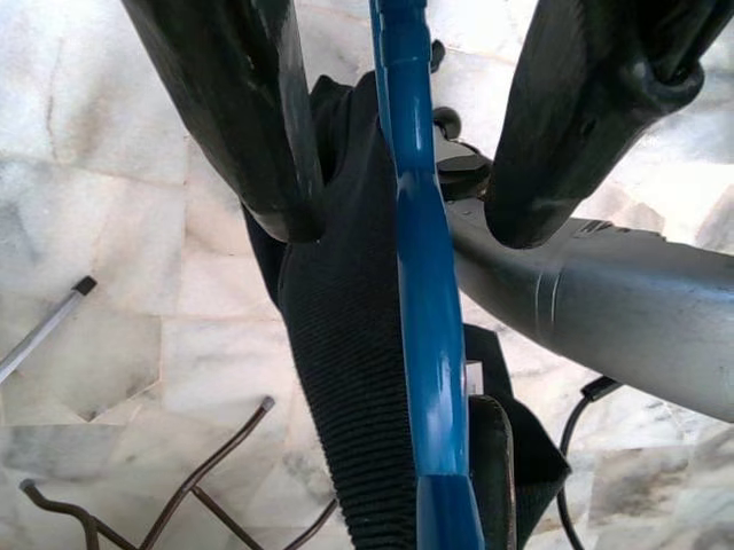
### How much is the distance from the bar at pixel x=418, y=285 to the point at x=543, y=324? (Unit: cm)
approx 22.5 centimetres

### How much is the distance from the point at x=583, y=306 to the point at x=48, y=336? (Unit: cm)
approx 92.6 centimetres

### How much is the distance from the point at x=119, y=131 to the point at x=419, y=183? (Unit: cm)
approx 73.9 centimetres

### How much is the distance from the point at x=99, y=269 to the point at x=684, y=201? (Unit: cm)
approx 114.1 centimetres

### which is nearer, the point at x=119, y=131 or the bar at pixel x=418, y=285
Going with the bar at pixel x=418, y=285.

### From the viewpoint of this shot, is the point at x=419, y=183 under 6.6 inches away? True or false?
true

